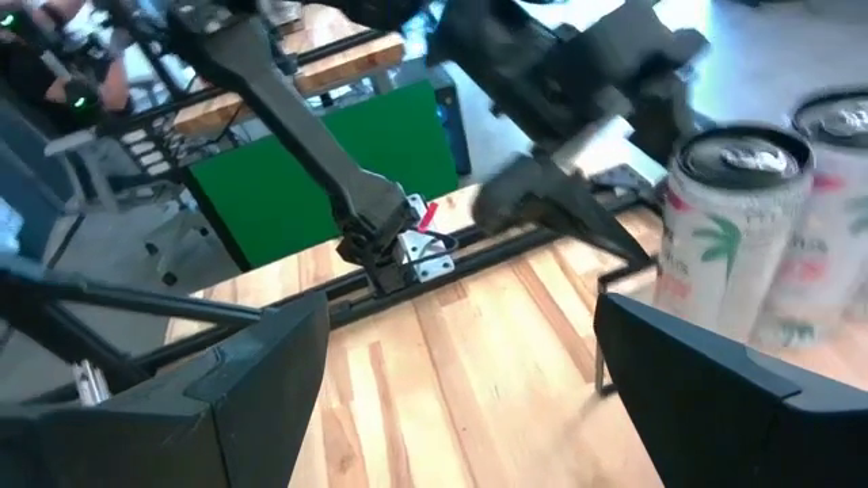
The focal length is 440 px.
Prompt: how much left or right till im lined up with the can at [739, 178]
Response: Right: 12.8 centimeters.

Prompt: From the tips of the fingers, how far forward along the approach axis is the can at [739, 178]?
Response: 10.0 centimeters.

